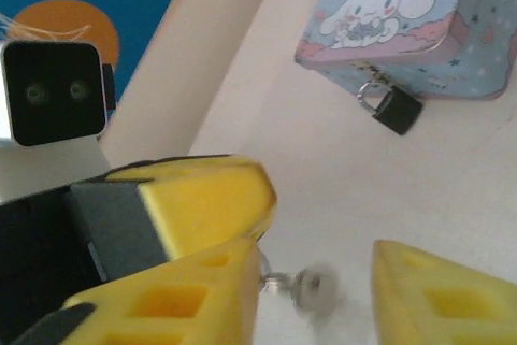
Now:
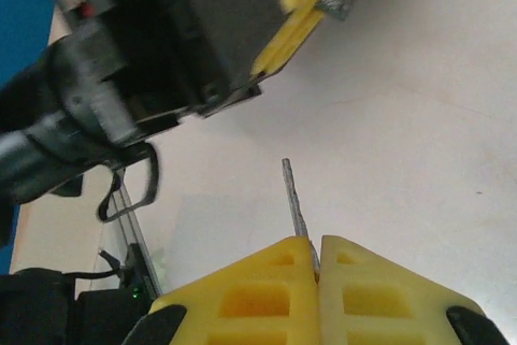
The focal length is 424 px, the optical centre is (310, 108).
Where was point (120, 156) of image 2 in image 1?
moved
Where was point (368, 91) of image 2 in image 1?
[393, 210]
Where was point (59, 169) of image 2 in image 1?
moved
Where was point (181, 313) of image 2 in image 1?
on the gripper
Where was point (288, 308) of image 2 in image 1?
on the gripper
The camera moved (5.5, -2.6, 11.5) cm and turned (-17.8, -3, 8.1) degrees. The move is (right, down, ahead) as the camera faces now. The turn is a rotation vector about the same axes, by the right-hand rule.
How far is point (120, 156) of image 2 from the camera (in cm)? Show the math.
Same point in image 1: it moved, so can't triangulate
Depth by eye ≈ 19.2 cm
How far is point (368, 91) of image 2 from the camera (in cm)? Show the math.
Same point in image 1: (393, 210)
Lens distortion: small
Without the rotation = (393, 210) rotated by (17.8, 3, -8.1) degrees = (419, 63)
Shift in x = 419 − 368 = 51 px
Pixels from centre = 419 − 310 = 109 px
Depth = (focal length × move right − pixels from centre × move ahead) ÷ shift = (424 × 5.5 − 109 × 11.5) ÷ 51 = (2332 − 1253.5) ÷ 51 = 1078.5 ÷ 51 = 21.1 cm
